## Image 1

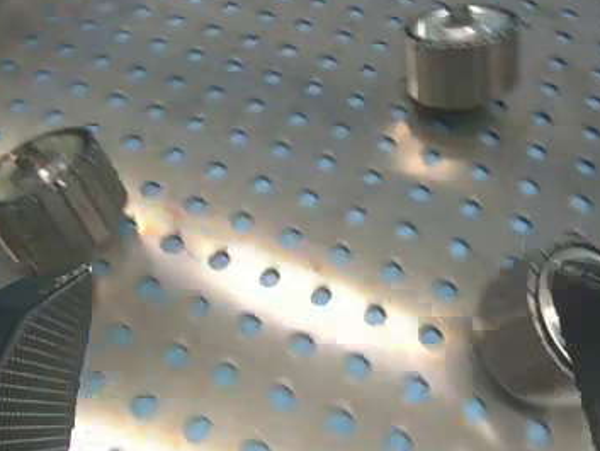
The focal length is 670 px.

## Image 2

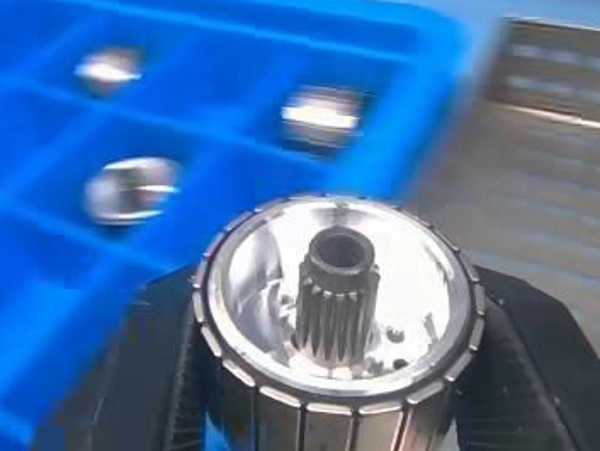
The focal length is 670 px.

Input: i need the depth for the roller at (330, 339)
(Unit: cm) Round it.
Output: Looks like 8 cm.
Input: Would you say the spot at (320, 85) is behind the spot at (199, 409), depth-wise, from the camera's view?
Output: Yes
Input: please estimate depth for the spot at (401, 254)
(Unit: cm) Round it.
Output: That's 9 cm.
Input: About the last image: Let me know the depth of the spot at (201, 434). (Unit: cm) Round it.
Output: Roughly 8 cm from the viewpoint.
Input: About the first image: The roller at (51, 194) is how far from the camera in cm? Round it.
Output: Close to 20 cm.
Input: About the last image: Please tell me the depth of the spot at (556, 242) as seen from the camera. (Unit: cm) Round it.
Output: Estimated at 28 cm.
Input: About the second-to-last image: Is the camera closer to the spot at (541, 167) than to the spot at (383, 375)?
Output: No
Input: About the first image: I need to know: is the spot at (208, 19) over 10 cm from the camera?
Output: Yes
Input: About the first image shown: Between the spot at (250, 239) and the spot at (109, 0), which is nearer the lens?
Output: The spot at (250, 239) is the nearer one.
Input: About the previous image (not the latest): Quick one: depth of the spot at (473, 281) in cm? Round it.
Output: It's 22 cm away.
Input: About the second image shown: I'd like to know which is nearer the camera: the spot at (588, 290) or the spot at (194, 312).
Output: Closer: the spot at (194, 312)
